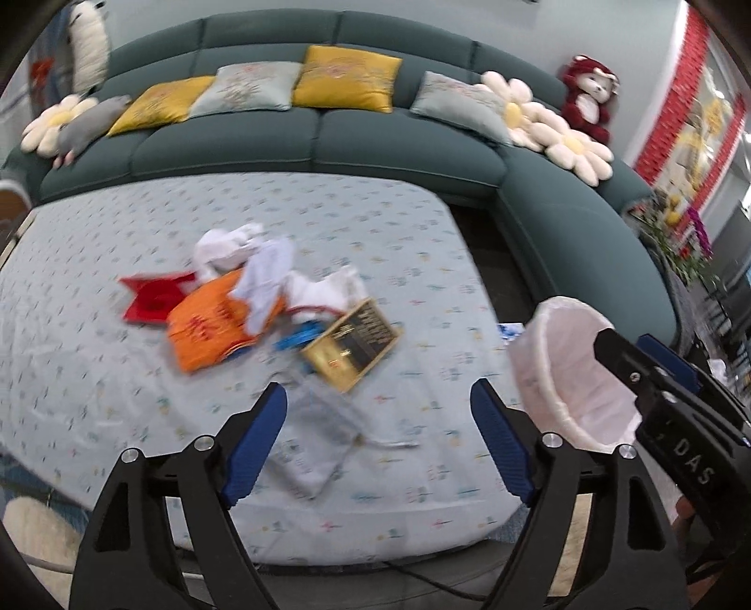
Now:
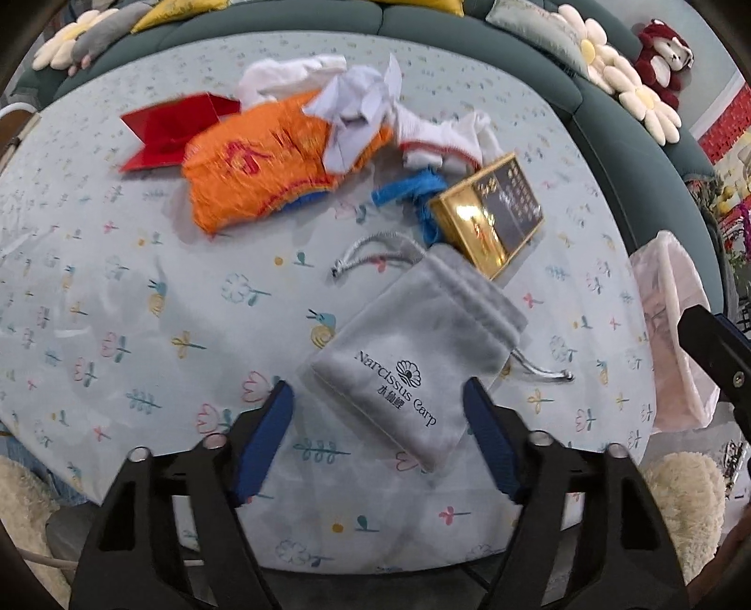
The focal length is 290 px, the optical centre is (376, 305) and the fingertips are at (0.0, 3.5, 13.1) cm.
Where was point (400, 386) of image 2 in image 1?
[287, 452]
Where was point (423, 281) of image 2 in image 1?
[300, 397]
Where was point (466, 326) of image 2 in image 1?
[327, 420]
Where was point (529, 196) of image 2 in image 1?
[382, 326]
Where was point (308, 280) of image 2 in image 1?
[243, 399]
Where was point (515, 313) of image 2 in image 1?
[357, 411]
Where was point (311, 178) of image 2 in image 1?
[240, 339]
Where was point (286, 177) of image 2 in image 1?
[226, 339]
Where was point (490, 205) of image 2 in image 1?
[345, 342]
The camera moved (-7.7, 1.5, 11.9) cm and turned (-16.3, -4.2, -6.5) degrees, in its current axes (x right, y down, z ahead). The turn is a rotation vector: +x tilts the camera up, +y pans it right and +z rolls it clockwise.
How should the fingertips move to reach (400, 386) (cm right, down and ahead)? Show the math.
Same point in image 1: (287, 452)
Lens distortion: too large to triangulate
Depth by eye ≈ 12.3 cm
Right of the camera = (x − centre x) × depth / focal length = (400 − 376) × 12.3 / 290 = 1.0 cm
Down from the camera = (y − centre y) × depth / focal length = (386 − 305) × 12.3 / 290 = 3.4 cm
From the fingertips = (right, down, depth) − fingertips = (1.0, 3.4, 12.3) − (0.0, 3.5, 13.1) = (1.0, -0.1, -0.8) cm
Between the fingers? yes
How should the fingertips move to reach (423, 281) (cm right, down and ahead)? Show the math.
Same point in image 1: (300, 397)
Lens distortion: small
Corrected for the turn = (300, 397) rotated by (16.3, 4.2, 6.5) degrees = (320, 304)
Shift in x = 320 − 423 = -103 px
Pixels from centre = 320 − 376 = -56 px
Depth = (focal length × move right − pixels from centre × move ahead) / shift = (290 × (-7.7) − (-56) × 11.9) / (-103) = (-2233 − (-666.4)) / (-103) = -1566.6 / (-103) = 15.2 cm
Right of the camera = (x − centre x) × depth / focal length = (423 − 376) × 15.2 / 290 = 2.5 cm
Down from the camera = (y − centre y) × depth / focal length = (281 − 305) × 15.2 / 290 = -1.3 cm
From the fingertips = (right, down, depth) − fingertips = (2.5, -1.3, 15.2) − (0.0, 3.5, 13.1) = (2.5, -4.8, 2.1) cm
Between the fingers? no
